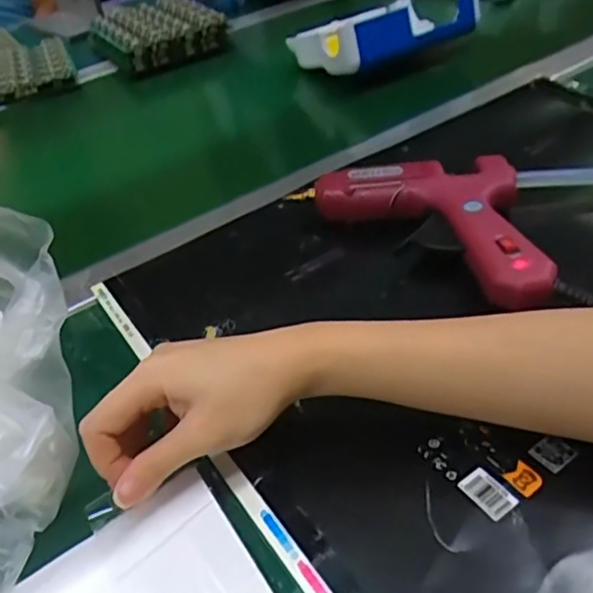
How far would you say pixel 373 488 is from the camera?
29.2 centimetres

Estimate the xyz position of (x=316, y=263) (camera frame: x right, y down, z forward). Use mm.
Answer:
(14, -23, 423)

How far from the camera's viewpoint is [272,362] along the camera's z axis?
0.897 ft

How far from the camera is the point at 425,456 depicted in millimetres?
304

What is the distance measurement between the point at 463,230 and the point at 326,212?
0.332 feet

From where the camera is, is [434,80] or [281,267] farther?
[434,80]

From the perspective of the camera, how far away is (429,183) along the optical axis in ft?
1.44

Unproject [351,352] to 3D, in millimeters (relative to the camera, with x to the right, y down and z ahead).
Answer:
(25, 26, 274)

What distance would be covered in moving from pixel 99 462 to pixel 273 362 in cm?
9.2

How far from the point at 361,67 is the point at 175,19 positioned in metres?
0.32

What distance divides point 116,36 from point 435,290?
0.62 meters

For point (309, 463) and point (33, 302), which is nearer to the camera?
point (33, 302)

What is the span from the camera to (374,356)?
274 millimetres

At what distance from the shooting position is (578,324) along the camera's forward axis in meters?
0.27

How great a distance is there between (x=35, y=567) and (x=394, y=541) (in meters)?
0.17

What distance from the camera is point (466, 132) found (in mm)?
554

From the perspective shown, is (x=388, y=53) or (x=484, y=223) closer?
(x=484, y=223)

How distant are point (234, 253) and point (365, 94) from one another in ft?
1.10

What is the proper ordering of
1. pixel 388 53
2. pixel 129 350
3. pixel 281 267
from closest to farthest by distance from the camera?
pixel 129 350 < pixel 281 267 < pixel 388 53

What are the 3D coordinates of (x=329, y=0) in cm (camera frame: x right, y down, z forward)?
(5.1, -46.3, 92.3)

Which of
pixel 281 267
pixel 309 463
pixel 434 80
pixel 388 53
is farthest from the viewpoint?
pixel 434 80

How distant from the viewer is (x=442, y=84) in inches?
29.17

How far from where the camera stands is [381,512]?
28.5 cm
